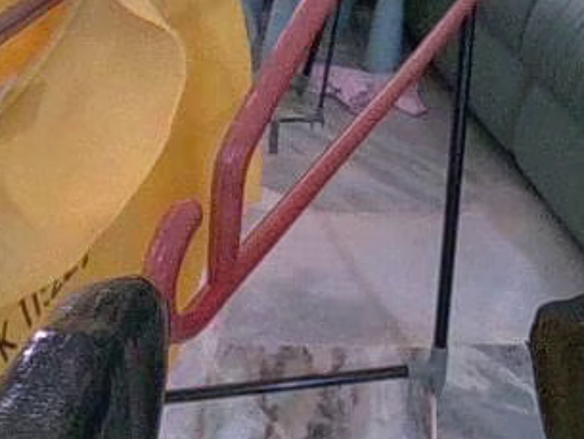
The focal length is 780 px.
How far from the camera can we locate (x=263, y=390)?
39.77 inches

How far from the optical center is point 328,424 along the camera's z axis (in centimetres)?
98.9

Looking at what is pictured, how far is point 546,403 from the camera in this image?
3.88 inches

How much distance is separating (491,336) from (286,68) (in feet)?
3.33

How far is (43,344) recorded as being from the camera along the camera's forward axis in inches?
2.85

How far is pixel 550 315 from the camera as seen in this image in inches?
3.95

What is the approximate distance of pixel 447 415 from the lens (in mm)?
1027

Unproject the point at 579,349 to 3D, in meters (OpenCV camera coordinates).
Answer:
(0.032, 0.015, 0.088)

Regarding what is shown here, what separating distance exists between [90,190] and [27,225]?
0.03 meters

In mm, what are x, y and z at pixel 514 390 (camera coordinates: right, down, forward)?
(308, 238, 1073)

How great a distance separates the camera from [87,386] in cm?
6.7

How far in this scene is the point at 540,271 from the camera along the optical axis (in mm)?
1274

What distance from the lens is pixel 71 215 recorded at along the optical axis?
26.3 cm

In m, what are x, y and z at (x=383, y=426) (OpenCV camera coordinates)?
(0.119, 0.270, 0.997)
